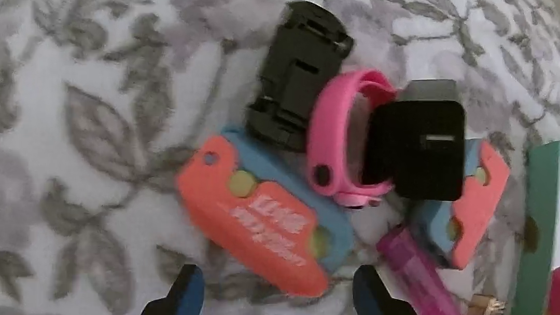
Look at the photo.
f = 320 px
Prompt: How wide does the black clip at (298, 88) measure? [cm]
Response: 2.0 centimetres.

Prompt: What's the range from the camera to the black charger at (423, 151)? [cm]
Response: 8.4 centimetres.

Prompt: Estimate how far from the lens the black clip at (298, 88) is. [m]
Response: 0.091 metres.

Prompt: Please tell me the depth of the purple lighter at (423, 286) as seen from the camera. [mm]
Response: 103 millimetres.

